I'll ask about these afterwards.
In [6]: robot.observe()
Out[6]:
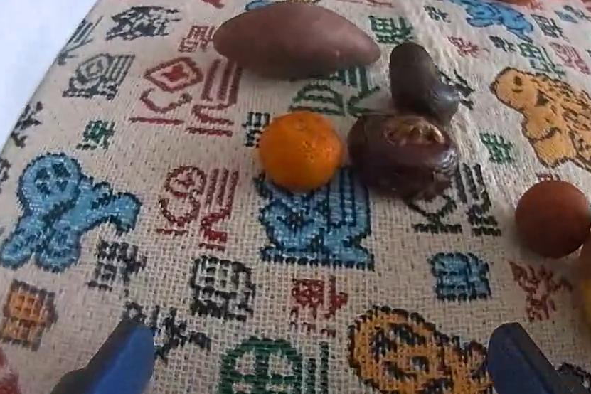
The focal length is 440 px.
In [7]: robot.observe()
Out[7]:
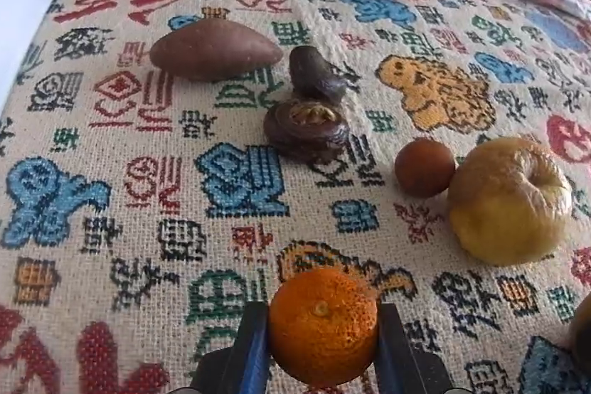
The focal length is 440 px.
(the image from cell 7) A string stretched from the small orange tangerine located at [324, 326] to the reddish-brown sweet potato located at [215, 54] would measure 7.8 in.
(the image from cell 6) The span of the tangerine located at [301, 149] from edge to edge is 1.2 in.
